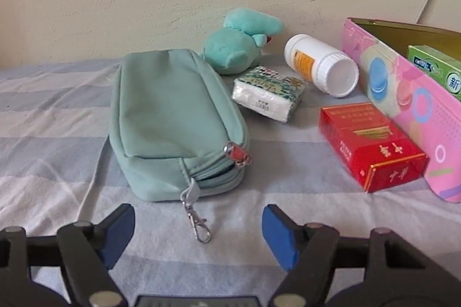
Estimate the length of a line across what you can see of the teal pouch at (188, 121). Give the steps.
Actual size: about 10.7 cm
Edge pixels: (109, 135), (241, 112)
Size in the image = sqrt((241 - 109)^2 + (135 - 112)^2) = 134 px
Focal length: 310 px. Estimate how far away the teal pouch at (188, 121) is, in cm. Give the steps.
Distance from the camera = focal length * actual size / size in the image = 310 * 10.7 / 134 = 24.8 cm
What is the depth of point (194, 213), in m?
0.18
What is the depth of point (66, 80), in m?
0.42
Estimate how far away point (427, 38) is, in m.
0.38
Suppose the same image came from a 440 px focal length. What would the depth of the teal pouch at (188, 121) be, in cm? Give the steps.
Distance from the camera = focal length * actual size / size in the image = 440 * 10.7 / 134 = 35.1 cm
